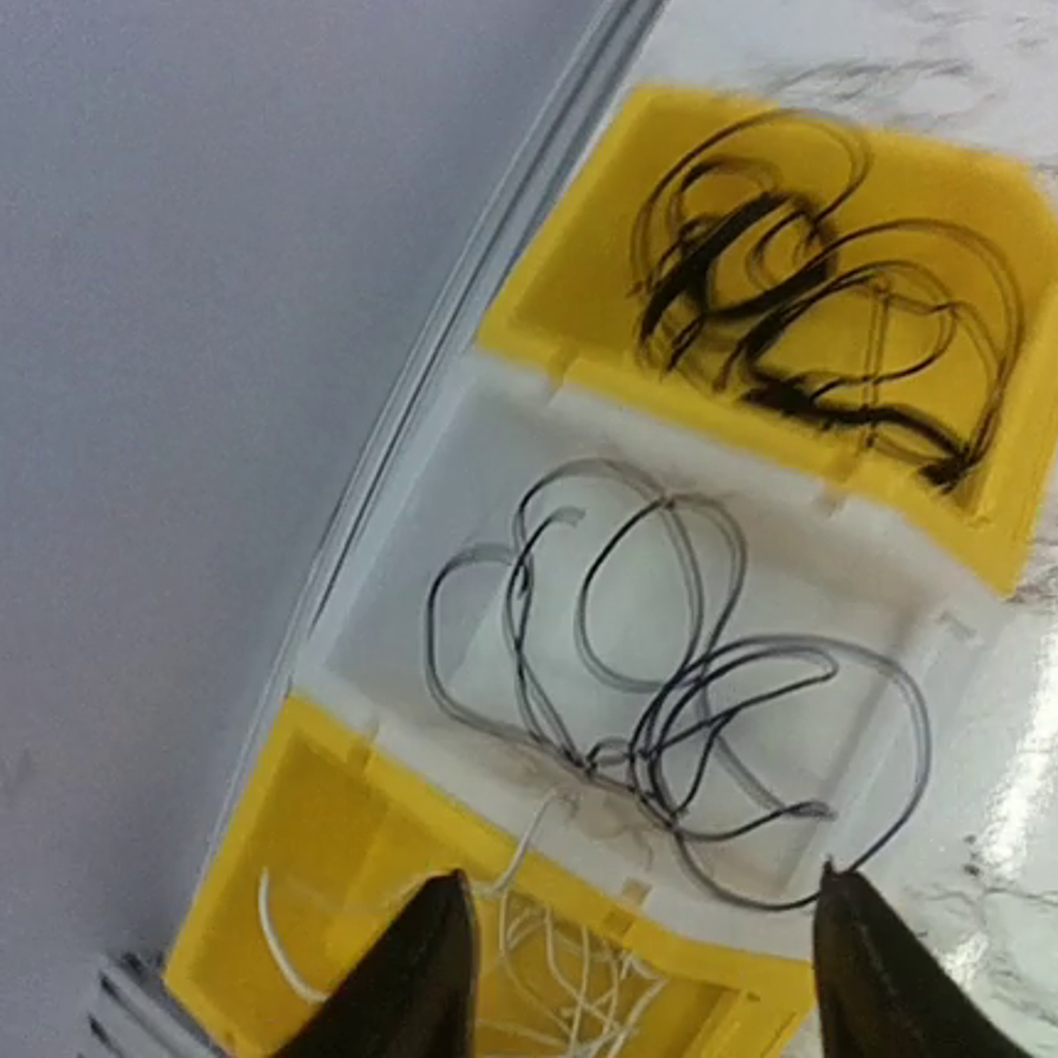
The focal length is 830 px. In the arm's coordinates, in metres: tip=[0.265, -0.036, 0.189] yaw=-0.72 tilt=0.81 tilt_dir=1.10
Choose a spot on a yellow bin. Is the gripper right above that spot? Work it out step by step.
Yellow bin: at (564, 313)
Spot straight below the gripper: (784, 823)
Offset right in the image ≈ -0.057 m
Offset up in the image ≈ 0.165 m
Image right, in the arm's axes = (cos(yaw), sin(yaw)) = (cos(-0.72), sin(-0.72)) = (0.752, -0.659)
Image up, in the arm's axes = (-sin(yaw), cos(yaw)) = (0.659, 0.752)
Move = offset right × image right + offset up × image up = -0.057 × (0.752, -0.659) + 0.165 × (0.659, 0.752) = (0.066, 0.162) m
Goal = tip + move = (0.265, -0.036) + (0.066, 0.162) = (0.331, 0.126) m
Distance to move = √(0.066² + 0.162²) = 0.175 m
Lined up (within 0.02 m)? 0.175 ≥ 0.02, so no
